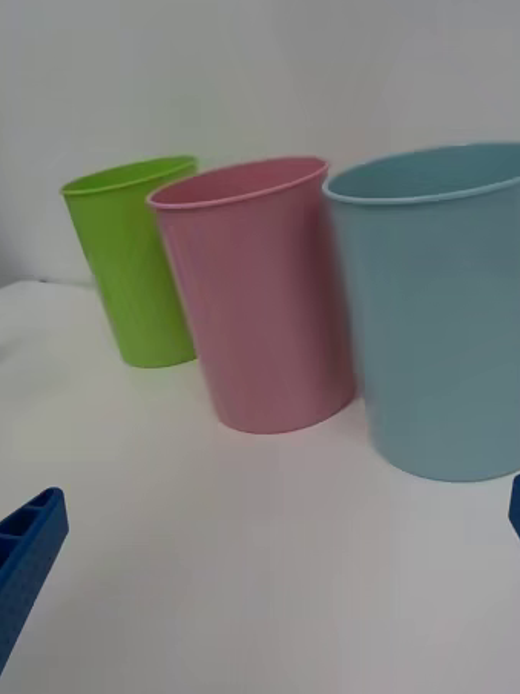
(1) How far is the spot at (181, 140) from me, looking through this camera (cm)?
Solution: Somewhere near 71.2 cm.
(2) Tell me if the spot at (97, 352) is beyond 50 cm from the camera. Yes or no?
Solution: yes
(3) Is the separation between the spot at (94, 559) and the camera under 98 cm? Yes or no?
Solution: yes
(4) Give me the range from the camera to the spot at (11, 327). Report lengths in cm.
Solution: Maybe 93.1 cm.
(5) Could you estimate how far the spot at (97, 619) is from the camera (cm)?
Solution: Looks like 41.6 cm.
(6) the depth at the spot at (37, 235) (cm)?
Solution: About 101.9 cm.
